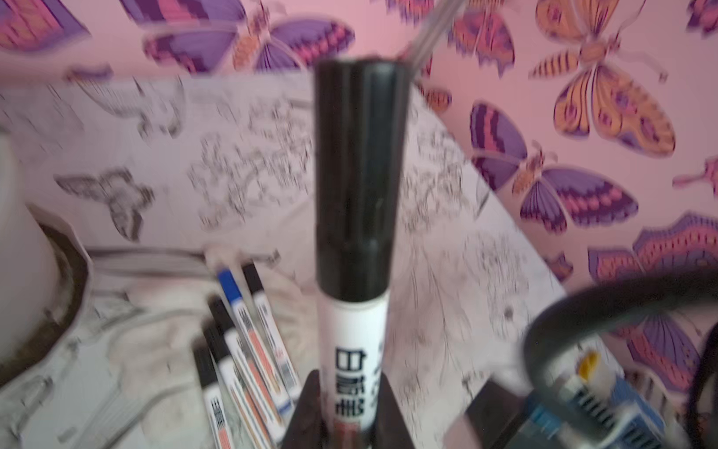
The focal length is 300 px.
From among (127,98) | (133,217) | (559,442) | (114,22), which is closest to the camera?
(559,442)

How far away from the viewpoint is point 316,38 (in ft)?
1.62

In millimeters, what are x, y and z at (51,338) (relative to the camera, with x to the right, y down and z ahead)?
(-245, 85, 226)

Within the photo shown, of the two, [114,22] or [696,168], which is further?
[696,168]

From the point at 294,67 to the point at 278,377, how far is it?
0.46m

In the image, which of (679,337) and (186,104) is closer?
(186,104)

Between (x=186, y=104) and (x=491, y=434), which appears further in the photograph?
(x=186, y=104)

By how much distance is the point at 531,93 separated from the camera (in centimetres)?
55.0

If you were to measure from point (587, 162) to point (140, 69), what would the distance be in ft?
2.29

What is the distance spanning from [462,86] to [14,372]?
742 mm

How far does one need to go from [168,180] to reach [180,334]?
16.3 centimetres

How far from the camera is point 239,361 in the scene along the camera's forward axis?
10.60 inches

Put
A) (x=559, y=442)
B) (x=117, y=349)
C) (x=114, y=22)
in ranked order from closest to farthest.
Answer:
(x=559, y=442)
(x=117, y=349)
(x=114, y=22)

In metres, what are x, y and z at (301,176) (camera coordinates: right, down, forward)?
(-0.083, -0.064, 0.415)

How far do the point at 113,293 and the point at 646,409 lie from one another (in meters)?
0.77

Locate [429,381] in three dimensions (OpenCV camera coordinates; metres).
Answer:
(0.085, 0.178, 0.364)

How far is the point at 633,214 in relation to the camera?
500 mm

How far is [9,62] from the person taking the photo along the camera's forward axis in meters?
0.29

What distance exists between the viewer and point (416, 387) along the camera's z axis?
0.35 m

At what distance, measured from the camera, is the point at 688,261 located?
47.0 cm

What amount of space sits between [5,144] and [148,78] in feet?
0.92

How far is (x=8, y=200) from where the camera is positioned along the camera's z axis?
0.484 feet

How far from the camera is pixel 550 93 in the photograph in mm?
529
